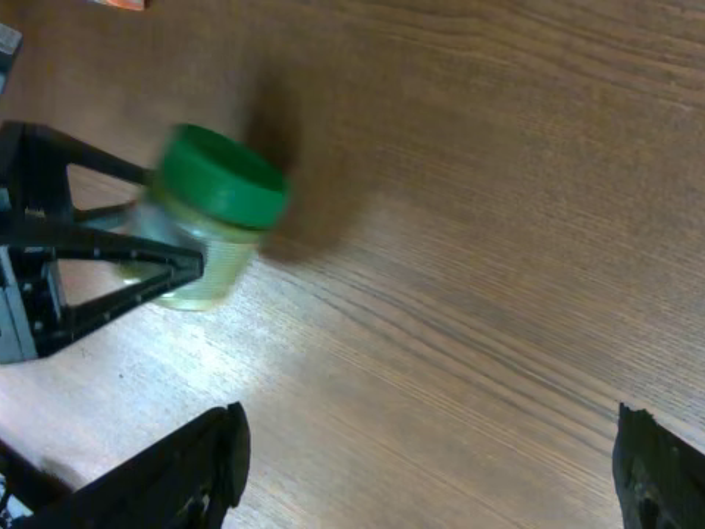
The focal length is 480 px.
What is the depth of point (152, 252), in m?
0.22
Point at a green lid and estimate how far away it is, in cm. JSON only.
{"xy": [215, 175], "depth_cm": 22.6}
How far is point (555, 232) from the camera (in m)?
0.23
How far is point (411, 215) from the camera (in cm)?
26.4
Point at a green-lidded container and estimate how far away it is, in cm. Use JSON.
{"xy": [209, 207], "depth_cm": 22.9}
